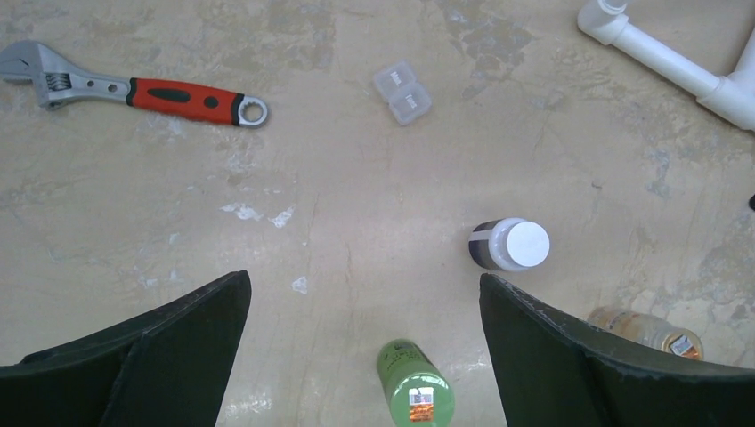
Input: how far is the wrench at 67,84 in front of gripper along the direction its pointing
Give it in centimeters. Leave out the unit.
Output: 26
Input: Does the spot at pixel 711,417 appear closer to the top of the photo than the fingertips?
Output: no
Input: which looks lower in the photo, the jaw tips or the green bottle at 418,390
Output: the green bottle at 418,390
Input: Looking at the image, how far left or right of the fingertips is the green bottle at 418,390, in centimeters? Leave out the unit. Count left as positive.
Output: -3
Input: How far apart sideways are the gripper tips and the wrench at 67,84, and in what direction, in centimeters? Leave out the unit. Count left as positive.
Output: 30
